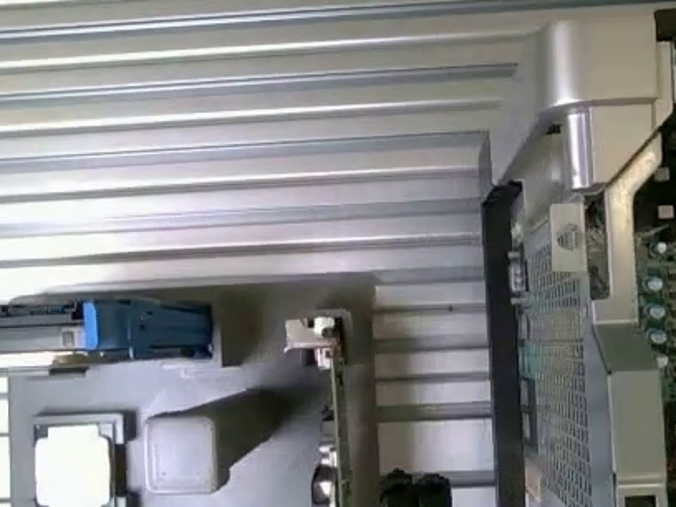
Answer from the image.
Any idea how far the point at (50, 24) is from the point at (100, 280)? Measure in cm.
16.5
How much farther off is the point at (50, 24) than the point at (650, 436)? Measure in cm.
22.7
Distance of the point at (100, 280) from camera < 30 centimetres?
no
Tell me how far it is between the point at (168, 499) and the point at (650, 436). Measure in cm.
27.1
